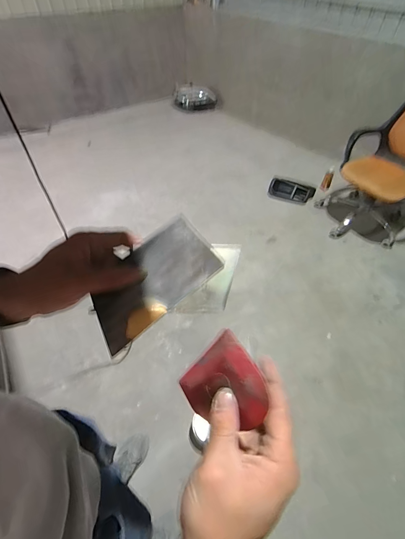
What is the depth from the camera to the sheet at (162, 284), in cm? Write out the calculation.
Edges: (101, 330), (209, 244)
Real span parallel to the image plane ≈ 14.4 cm
Span in the image = √((209 − 101)² + (330 − 244)²) = 138 px
Focal length ≈ 290 px
Distance = focal length × real span ÷ span in the image = 290 × 14.4 ÷ 138 = 30.3 cm
